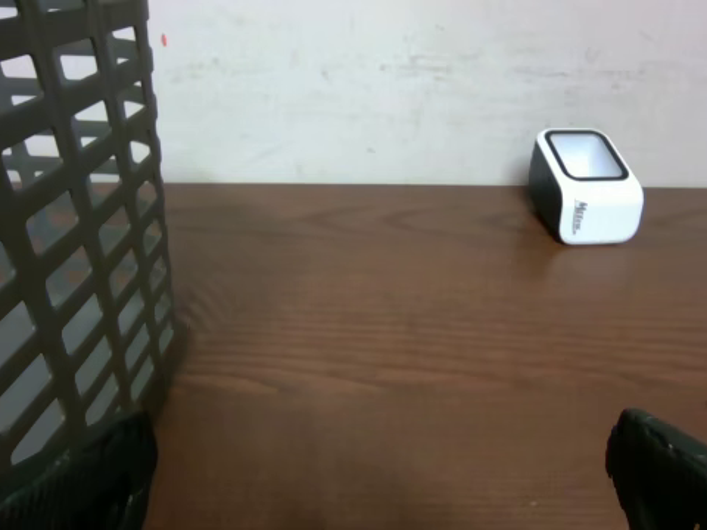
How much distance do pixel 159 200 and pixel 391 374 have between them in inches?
7.24

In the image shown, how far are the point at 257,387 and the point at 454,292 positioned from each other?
0.610 ft

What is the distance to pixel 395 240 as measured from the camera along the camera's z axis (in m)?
0.485

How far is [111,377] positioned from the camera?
22.7 centimetres

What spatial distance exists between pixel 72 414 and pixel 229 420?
117mm

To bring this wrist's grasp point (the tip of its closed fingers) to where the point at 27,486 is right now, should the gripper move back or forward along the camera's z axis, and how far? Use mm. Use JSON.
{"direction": "back", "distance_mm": 25}

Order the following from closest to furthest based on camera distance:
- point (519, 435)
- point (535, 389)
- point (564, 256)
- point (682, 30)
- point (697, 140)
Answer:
1. point (519, 435)
2. point (535, 389)
3. point (564, 256)
4. point (682, 30)
5. point (697, 140)

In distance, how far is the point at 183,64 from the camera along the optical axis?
1.749ft

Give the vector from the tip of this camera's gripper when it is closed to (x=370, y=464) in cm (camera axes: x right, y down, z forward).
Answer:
(0.6, 8.0, 17.6)

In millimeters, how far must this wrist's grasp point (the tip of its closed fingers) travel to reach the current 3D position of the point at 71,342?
152

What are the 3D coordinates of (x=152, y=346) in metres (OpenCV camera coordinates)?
(-0.108, 0.044, 0.263)

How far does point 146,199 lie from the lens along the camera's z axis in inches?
9.61

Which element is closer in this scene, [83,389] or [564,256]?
[83,389]

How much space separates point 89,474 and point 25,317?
115mm

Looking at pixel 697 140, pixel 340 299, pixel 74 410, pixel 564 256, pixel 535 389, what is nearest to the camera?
pixel 74 410

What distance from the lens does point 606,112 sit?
558 millimetres

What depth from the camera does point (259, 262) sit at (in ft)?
1.471

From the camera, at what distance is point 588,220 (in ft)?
1.515

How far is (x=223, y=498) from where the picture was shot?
256 mm

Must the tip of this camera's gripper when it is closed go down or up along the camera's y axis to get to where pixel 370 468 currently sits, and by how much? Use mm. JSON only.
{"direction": "down", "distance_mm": 81}

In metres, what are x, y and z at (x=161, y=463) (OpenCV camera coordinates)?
(-0.108, 0.111, 0.273)

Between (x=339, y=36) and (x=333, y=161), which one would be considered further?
(x=333, y=161)

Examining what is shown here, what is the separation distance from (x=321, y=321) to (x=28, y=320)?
226mm

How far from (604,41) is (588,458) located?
462 millimetres

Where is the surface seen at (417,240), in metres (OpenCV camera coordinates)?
(0.066, -0.025, 0.485)

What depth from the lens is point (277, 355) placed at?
1.135ft

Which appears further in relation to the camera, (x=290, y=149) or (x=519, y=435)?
(x=290, y=149)
